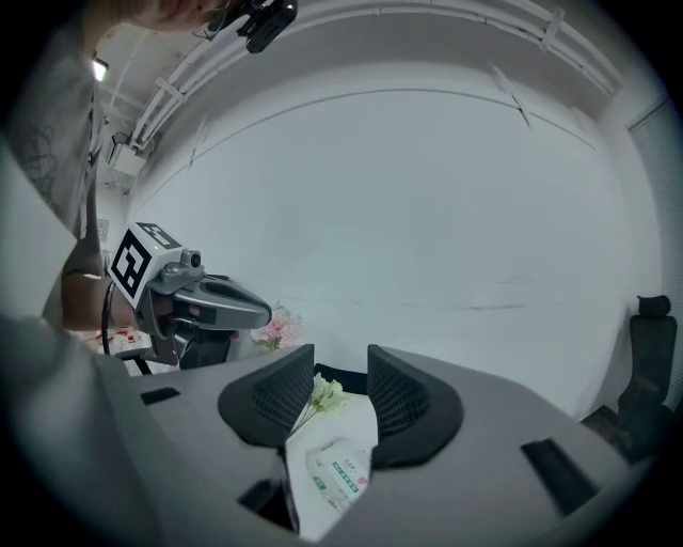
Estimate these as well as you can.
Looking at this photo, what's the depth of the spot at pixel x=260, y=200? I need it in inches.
26.3 in
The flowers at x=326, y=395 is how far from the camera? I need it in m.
0.375 m
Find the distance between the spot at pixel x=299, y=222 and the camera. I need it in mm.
623 mm
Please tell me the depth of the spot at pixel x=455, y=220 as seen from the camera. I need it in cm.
48.9 cm
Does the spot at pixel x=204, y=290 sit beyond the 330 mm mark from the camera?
No
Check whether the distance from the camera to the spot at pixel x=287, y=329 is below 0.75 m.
Yes
